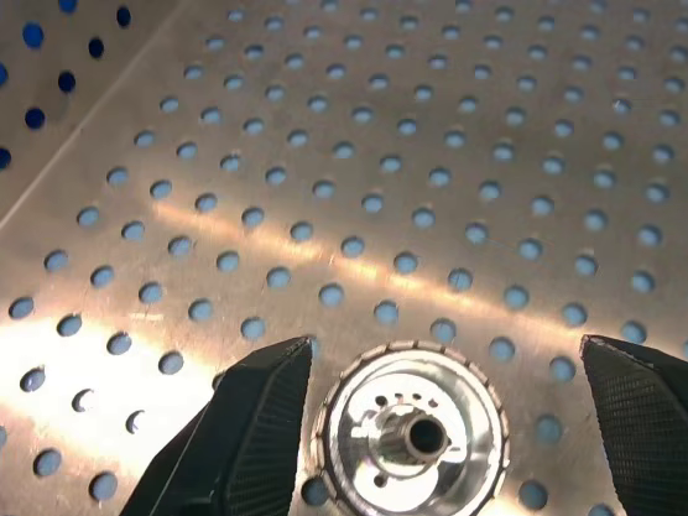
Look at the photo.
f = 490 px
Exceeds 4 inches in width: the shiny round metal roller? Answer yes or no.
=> No.
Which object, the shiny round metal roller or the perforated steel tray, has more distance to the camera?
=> The perforated steel tray.
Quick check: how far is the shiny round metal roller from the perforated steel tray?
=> Roughly 3.3 inches.
